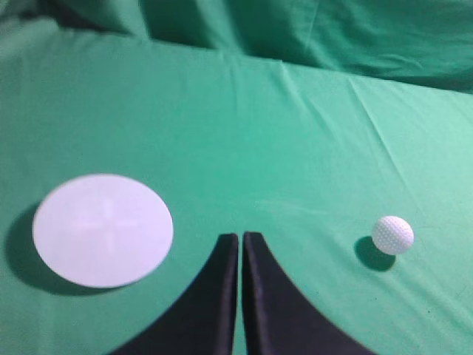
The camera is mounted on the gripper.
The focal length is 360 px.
In a top-bottom mirrored copy of this photo, which side shows the white dimpled ball, left or right?
right

If I tell the robot to shift its gripper rightward in the camera frame, will that help it reach the white dimpled ball?
yes

